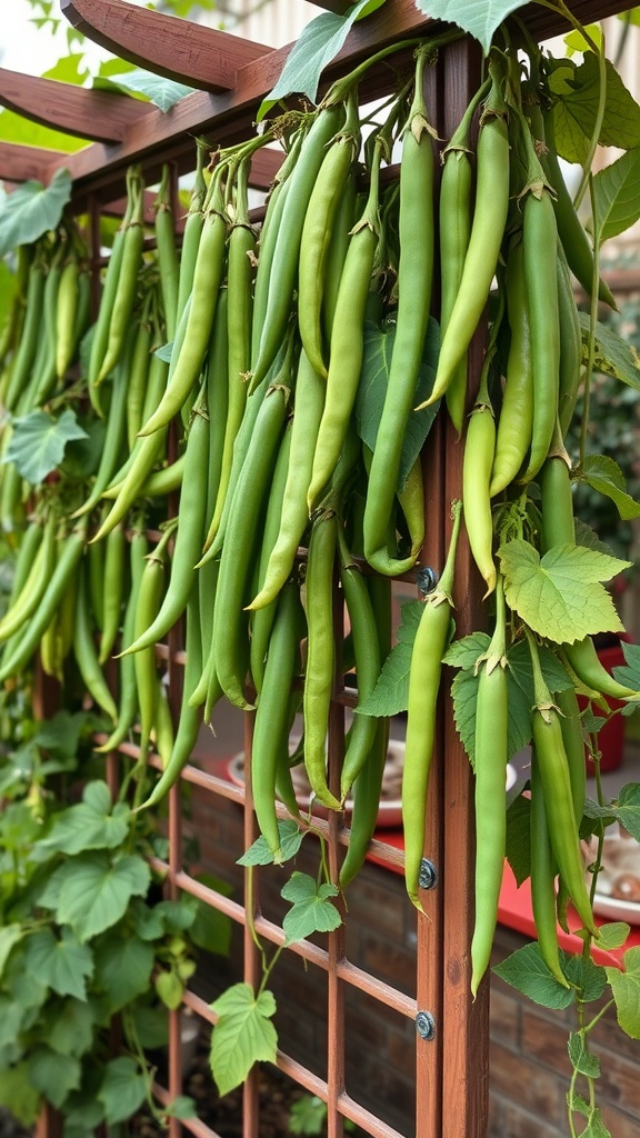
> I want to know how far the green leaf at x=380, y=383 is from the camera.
about 610 mm
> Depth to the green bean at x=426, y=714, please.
about 603 mm
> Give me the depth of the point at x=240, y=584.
about 654 mm
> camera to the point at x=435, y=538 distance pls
about 629 mm
